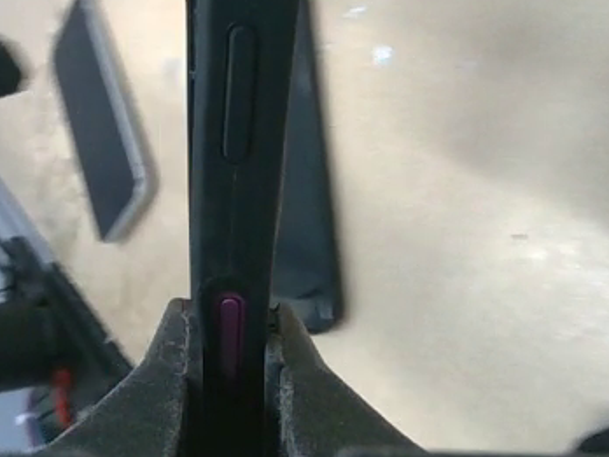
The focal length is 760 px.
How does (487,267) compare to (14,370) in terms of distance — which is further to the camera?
(14,370)

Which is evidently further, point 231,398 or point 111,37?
point 111,37

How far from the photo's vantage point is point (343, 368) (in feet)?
0.98

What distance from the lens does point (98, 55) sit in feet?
1.43

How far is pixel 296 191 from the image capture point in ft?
0.99

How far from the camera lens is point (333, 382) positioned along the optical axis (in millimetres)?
102

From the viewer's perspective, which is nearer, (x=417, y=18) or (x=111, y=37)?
(x=417, y=18)

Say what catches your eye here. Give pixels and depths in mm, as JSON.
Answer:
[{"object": "phone", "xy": [245, 69], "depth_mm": 90}]

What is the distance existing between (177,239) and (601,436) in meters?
0.24

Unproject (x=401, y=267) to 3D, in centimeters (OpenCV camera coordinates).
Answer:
(3.3, 1.4, 27.1)

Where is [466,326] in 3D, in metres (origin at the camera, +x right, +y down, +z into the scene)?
(0.052, 0.032, 0.251)

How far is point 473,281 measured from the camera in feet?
0.81

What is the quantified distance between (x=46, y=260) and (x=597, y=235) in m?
0.43

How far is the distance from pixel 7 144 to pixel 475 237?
47.9 centimetres

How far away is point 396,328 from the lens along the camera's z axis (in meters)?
0.28

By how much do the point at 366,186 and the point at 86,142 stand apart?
0.785 ft

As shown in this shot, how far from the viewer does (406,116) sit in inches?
10.35

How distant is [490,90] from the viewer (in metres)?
0.23
